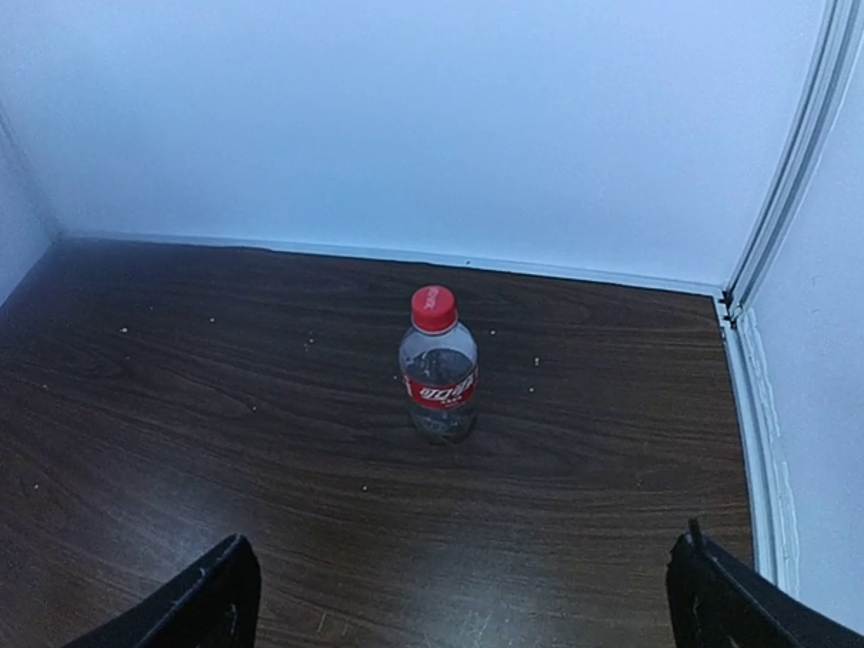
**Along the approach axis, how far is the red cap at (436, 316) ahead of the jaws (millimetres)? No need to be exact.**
238

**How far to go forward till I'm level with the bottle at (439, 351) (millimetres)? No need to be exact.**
250

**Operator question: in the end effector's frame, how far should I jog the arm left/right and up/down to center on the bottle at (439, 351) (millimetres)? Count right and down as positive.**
(-16, 81)

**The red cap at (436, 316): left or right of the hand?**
left

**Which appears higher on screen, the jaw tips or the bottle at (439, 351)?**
the bottle at (439, 351)

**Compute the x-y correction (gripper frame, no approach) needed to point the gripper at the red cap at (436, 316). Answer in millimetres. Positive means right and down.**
(-17, 47)

